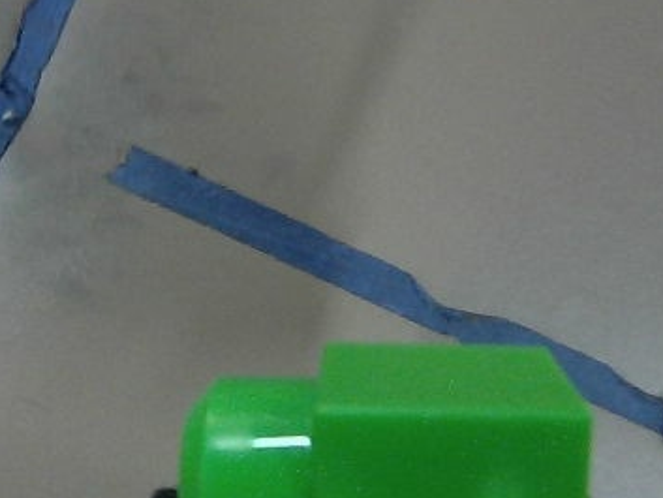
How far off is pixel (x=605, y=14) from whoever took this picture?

roughly 7.7 inches

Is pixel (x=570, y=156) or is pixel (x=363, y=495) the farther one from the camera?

pixel (x=570, y=156)

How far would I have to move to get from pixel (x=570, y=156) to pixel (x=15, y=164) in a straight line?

roughly 5.0 inches

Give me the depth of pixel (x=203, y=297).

roughly 8.0 inches

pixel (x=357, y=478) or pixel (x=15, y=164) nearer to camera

pixel (x=357, y=478)

